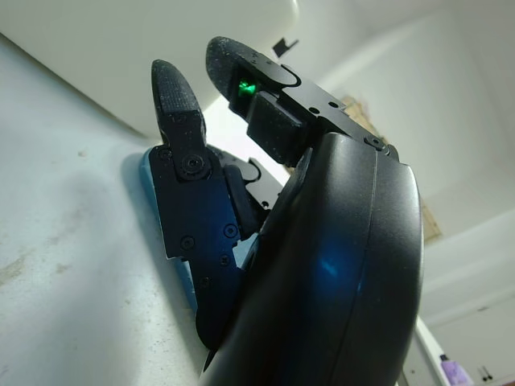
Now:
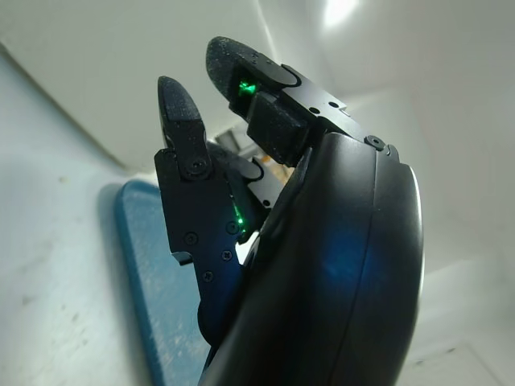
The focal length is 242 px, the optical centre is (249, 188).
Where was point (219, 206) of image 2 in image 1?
moved
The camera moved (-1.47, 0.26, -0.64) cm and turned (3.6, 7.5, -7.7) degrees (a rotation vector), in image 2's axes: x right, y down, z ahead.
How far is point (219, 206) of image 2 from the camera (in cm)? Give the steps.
In image 1: it moved, so can't triangulate
Depth ≈ 7.8 cm
